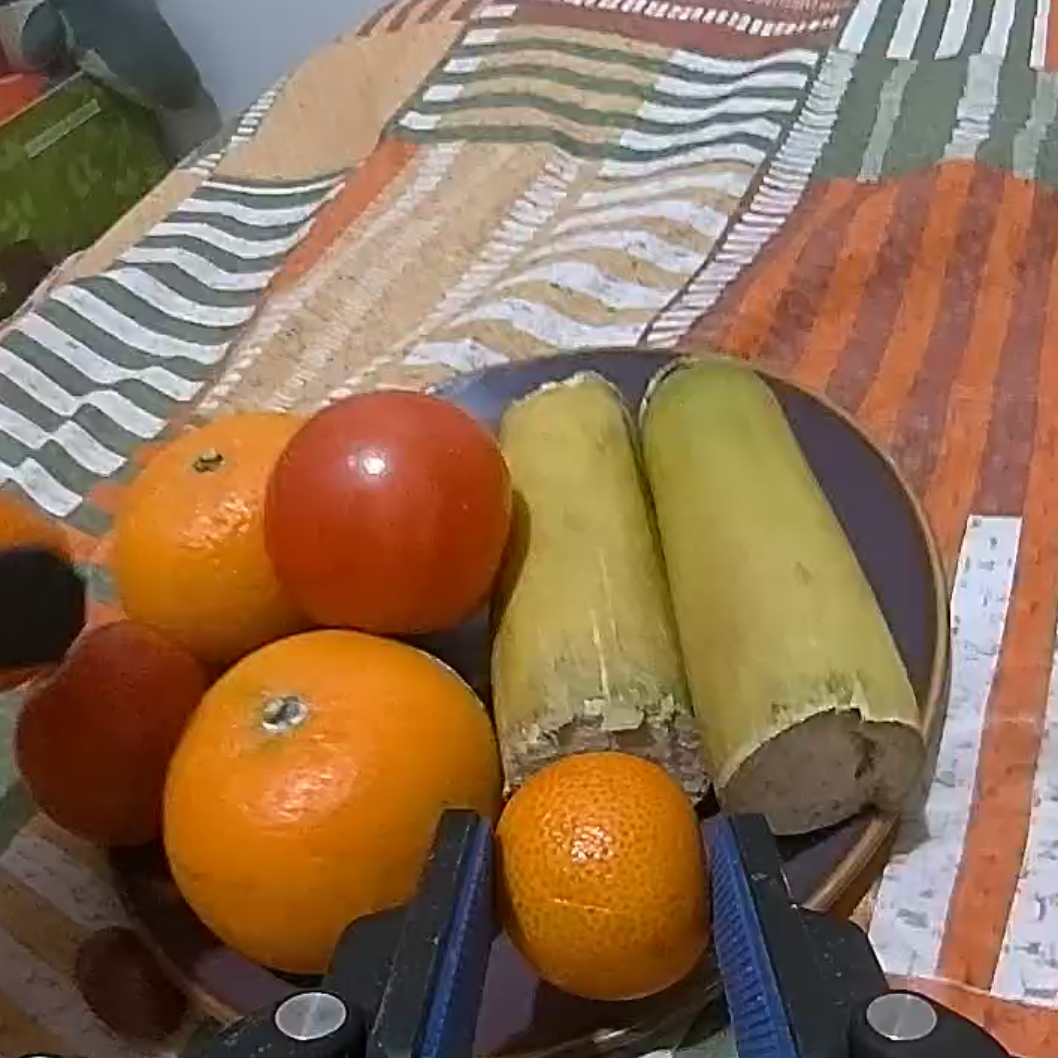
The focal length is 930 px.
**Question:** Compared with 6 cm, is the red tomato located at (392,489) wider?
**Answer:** No.

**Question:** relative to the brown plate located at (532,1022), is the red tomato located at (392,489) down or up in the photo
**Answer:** Up.

